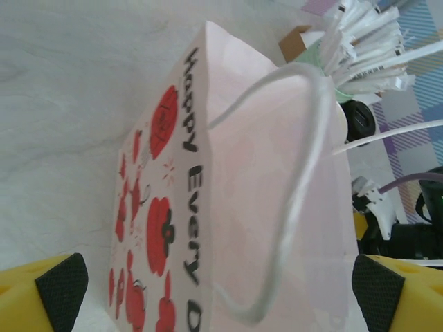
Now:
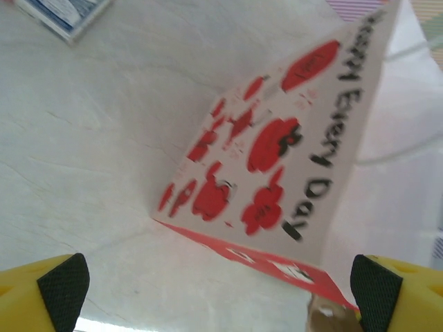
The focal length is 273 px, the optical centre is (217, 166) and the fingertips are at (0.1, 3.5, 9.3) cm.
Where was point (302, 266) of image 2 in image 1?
out of view
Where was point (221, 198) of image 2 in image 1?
[140, 305]
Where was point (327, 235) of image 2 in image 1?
out of view
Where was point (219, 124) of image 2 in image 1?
[126, 193]
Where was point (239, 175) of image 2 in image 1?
[145, 274]
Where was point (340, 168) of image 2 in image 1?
[205, 290]
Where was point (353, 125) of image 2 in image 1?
[203, 221]
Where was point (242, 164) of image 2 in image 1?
[145, 260]
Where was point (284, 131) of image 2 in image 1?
[163, 218]
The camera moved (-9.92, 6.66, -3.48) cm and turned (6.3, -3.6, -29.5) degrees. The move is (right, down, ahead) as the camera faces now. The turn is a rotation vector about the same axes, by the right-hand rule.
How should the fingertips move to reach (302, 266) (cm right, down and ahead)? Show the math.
Match in image 1: out of view, so can't triangulate
Depth ≈ 14.3 cm
Right of the camera = (x - centre x) * depth / focal length = (302 - 217) * 14.3 / 273 = 4.5 cm
Down from the camera = (y - centre y) * depth / focal length = (266 - 166) * 14.3 / 273 = 5.2 cm
Offset = (right, down, depth) - fingertips = (4.5, 5.2, 14.3) - (0.1, 3.5, 9.3) = (4.4, 1.7, 5.0) cm
Between the fingers? no
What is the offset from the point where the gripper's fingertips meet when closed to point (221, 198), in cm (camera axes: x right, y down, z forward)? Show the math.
Match in image 1: (140, 305)
Lens distortion: small
Corrected for the turn = (140, 305) rotated by (-6.3, 3.6, 29.5) degrees = (86, 285)
Disparity in x = 86 - 221 = -135 px
Pixels from centre = 86 - 217 = -131 px
Depth = (focal length * move right - pixels from centre * move ahead) / disparity = (273 * (-9.92) - (-131) * (-3.48)) / (-135) = (-2708.16 - 455.88) / (-135) = -3164.04 / (-135) = 23.4 cm
Right of the camera = (x - centre x) * depth / focal length = (221 - 217) * 23.4 / 273 = 0.3 cm
Down from the camera = (y - centre y) * depth / focal length = (198 - 166) * 23.4 / 273 = 2.7 cm
Offset = (right, down, depth) - fingertips = (0.3, 2.7, 23.4) - (0.1, 3.5, 9.3) = (0.2, -0.8, 14.1) cm
Between the fingers? no
